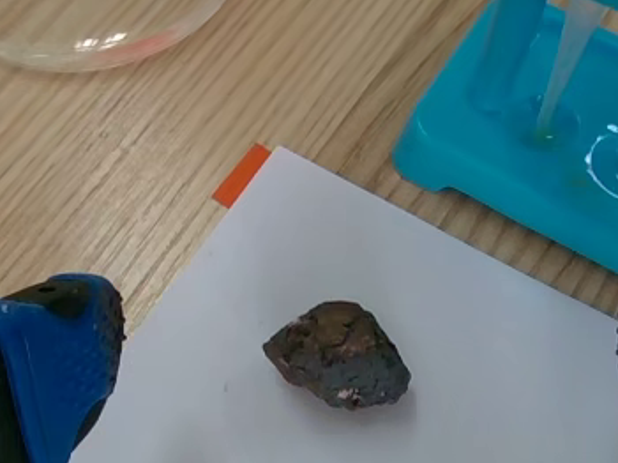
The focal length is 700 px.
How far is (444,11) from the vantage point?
19.8 centimetres

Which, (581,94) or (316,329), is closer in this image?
(316,329)

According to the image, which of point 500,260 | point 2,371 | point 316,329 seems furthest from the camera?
point 500,260

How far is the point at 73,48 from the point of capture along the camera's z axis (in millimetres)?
191

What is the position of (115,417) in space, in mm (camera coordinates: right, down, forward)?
(-40, 39, 142)

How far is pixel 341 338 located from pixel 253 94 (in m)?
0.081

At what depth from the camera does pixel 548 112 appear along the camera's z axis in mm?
157

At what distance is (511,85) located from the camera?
0.155m

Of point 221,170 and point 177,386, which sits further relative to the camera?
point 221,170

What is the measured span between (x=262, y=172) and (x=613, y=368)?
0.301ft

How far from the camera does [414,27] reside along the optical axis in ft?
0.641

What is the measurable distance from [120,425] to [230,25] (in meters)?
0.112

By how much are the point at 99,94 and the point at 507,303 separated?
11.5 cm

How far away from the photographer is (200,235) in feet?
0.537

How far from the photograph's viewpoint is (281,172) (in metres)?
0.172

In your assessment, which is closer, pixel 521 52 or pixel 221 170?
pixel 521 52

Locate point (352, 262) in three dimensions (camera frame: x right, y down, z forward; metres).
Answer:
(0.010, 0.007, 0.159)

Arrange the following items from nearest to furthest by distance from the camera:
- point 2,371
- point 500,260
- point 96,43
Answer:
point 2,371
point 500,260
point 96,43

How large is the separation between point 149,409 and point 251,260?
4.0 centimetres

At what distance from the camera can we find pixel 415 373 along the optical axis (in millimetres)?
146

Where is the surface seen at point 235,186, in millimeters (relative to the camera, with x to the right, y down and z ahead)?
(-18, -11, 170)

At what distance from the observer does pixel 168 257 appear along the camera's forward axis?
16.1 centimetres

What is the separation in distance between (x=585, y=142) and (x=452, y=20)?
0.058 meters
